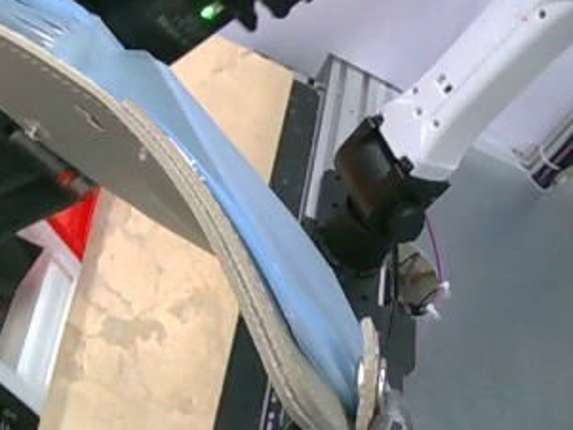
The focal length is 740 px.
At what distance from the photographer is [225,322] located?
1.998ft

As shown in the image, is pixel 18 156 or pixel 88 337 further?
pixel 88 337

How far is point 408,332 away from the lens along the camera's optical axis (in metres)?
0.666

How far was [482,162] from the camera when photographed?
2.942ft

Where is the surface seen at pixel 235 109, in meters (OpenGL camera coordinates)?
(-0.050, 0.106, -0.787)

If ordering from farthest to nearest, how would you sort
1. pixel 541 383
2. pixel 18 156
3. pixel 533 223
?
pixel 533 223 → pixel 541 383 → pixel 18 156

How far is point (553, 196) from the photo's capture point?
0.917 meters

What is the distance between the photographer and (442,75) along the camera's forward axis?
0.554 meters

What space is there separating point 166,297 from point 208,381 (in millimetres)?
77

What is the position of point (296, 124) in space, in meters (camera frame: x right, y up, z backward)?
(0.013, 0.095, -0.811)

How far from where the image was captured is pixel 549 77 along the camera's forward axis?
86.6 cm

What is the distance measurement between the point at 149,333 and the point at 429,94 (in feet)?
0.913

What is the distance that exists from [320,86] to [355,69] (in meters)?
0.055

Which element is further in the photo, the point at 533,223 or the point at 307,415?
the point at 533,223

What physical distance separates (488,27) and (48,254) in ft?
1.128

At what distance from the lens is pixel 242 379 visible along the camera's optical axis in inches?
22.96

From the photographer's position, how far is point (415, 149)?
0.569 meters
